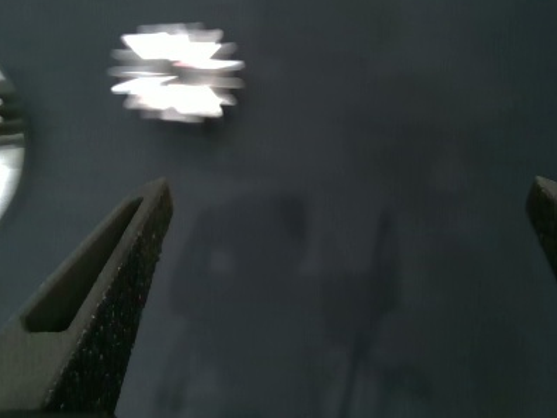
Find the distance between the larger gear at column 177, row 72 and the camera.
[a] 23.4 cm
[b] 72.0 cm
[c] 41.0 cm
a
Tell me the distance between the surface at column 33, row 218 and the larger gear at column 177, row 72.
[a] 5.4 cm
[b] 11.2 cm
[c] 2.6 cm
b
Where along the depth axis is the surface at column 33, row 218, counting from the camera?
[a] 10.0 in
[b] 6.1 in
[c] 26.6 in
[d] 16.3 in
a
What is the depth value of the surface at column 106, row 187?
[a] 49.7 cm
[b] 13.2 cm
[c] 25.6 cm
c
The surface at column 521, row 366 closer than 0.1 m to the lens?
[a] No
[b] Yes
a
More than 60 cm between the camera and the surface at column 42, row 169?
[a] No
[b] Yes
a
